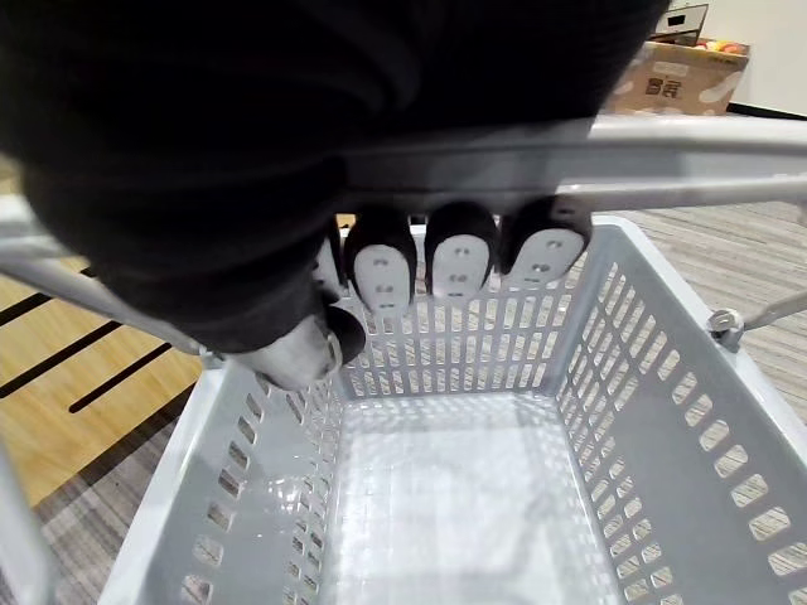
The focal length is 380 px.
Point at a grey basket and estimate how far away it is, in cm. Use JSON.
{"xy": [559, 444], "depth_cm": 35.9}
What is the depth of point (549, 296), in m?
0.315
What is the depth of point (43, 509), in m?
0.654
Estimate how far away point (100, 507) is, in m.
0.661
